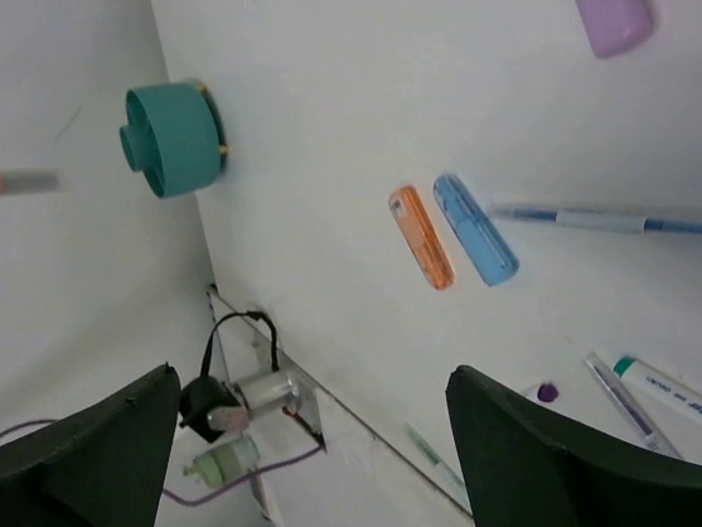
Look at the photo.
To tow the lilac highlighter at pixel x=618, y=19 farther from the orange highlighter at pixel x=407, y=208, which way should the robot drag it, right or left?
right

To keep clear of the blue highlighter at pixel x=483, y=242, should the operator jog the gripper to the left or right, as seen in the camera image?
left

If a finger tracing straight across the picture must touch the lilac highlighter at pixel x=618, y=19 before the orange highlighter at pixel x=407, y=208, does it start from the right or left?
right

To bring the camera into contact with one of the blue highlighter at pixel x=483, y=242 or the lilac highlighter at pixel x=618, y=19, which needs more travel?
the blue highlighter

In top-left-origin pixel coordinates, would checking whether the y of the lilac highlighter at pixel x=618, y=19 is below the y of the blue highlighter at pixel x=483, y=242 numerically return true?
yes

